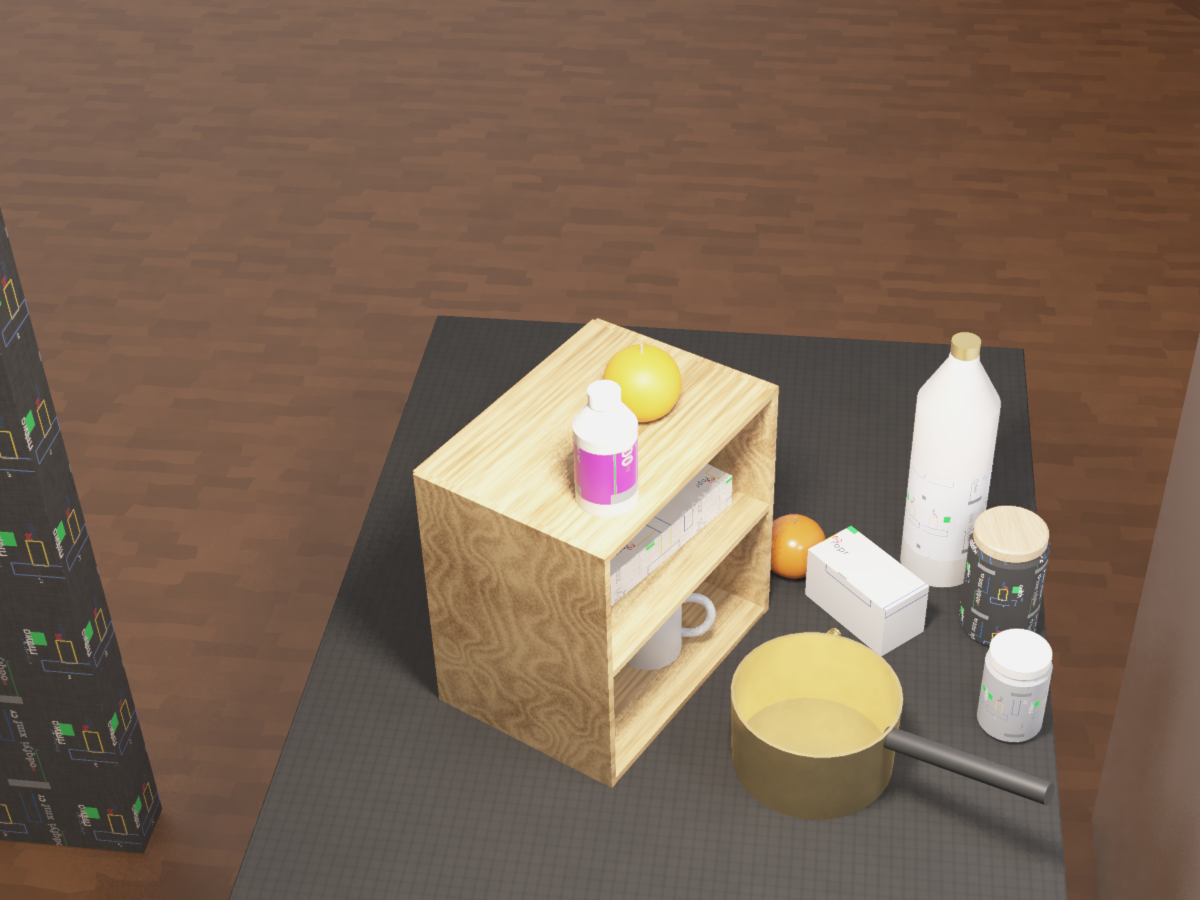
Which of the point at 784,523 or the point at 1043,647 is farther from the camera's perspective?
the point at 784,523

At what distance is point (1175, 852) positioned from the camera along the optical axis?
2.312m

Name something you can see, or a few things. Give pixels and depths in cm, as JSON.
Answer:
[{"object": "pot", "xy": [832, 717], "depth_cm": 190.1}]

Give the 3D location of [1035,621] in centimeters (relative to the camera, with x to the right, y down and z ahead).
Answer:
(47.3, 18.6, 197.2)

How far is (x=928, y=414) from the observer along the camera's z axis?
6.320 ft

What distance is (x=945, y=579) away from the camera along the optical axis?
204.9 cm

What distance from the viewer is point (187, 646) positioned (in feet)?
11.000

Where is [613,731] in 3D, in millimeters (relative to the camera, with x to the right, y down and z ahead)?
(13, 278, 1794)

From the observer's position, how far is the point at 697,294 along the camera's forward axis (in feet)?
13.819

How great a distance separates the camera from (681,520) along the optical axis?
1860 mm

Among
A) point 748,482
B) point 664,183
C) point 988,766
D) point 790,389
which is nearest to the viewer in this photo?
point 988,766

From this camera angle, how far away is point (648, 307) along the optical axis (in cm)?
417.6

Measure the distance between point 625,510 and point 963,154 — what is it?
3.232m

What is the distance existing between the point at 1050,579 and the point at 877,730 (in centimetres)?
164.9

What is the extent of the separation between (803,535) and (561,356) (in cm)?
36.0

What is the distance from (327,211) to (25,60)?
4.288 feet

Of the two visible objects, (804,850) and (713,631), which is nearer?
(804,850)

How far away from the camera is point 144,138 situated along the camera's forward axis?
4.857m
